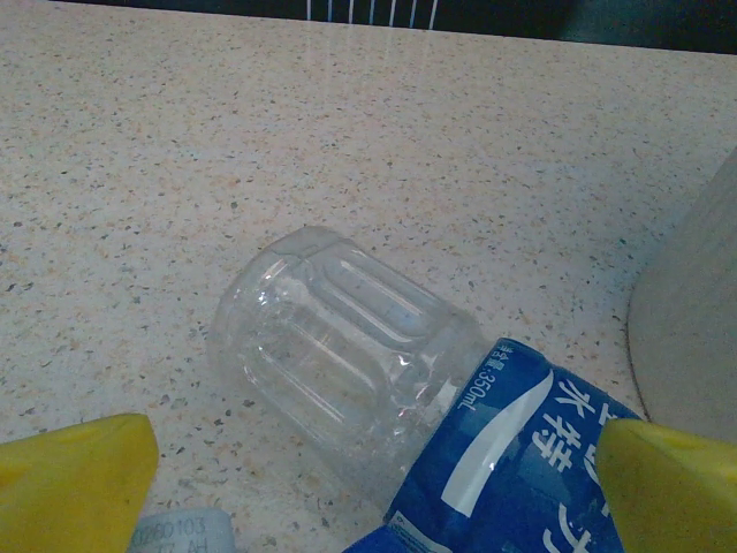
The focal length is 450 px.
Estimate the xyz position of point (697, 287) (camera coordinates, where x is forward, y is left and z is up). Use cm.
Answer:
(15.8, -11.7, -0.4)

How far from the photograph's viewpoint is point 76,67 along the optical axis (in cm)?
30.2

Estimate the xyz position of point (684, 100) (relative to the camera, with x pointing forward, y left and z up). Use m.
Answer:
(0.368, -0.263, 0.145)

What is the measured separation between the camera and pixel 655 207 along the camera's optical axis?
0.269m

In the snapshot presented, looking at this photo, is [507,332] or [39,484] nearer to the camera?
[39,484]

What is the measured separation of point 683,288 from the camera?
0.167 m

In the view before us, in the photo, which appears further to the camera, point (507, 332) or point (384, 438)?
point (507, 332)

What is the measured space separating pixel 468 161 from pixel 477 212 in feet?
0.154

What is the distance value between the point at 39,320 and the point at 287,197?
12.3 cm

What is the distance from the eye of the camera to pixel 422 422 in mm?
114

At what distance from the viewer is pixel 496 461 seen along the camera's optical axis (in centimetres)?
10.0

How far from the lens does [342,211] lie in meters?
0.237

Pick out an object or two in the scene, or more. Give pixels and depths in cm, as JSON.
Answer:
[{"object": "blue label", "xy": [507, 449], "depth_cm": 10.2}]

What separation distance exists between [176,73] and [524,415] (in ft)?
1.046

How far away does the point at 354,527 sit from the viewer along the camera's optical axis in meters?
0.142

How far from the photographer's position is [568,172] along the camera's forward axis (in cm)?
28.3

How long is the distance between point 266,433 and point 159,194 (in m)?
0.142

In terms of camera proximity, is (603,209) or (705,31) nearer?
(603,209)
